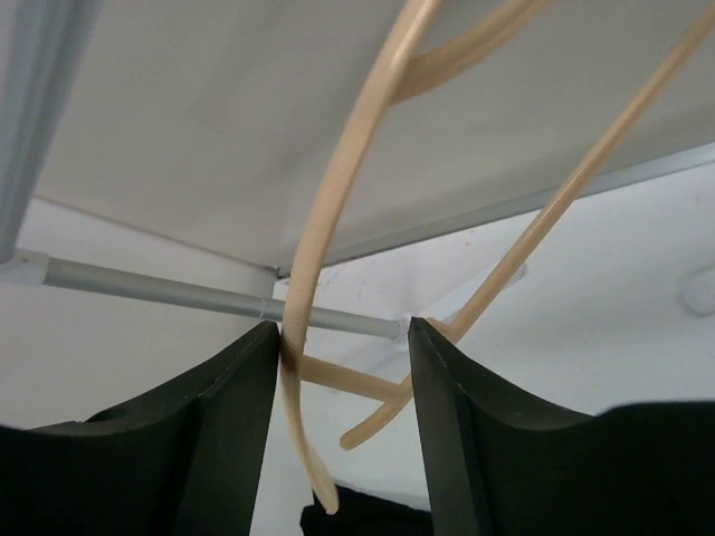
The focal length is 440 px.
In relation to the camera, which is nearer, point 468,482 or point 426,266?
point 468,482

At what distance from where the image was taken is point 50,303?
73.1cm

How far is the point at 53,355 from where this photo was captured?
722 millimetres

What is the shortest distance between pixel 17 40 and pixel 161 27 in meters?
0.244

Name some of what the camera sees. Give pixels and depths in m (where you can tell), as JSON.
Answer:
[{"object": "grey rod", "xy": [135, 285], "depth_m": 0.353}, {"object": "tan hanger", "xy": [336, 201]}]

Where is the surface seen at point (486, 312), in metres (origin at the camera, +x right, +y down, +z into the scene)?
(0.158, 0.054, 0.537)

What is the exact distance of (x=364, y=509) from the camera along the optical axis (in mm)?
562

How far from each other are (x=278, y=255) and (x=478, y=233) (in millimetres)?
451

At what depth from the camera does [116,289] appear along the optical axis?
1.133 feet

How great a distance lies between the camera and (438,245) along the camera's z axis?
24.78 inches

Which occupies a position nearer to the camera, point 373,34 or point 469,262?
point 373,34

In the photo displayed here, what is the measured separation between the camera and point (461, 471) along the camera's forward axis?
0.229ft

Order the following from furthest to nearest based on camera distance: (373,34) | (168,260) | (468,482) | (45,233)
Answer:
(168,260), (45,233), (373,34), (468,482)

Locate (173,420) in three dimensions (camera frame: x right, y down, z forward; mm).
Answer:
(-29, 24, 67)

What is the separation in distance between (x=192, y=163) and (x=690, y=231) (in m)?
0.561

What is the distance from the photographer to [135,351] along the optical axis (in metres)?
0.812

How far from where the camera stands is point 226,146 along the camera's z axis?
516 mm

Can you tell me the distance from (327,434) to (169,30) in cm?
57.5
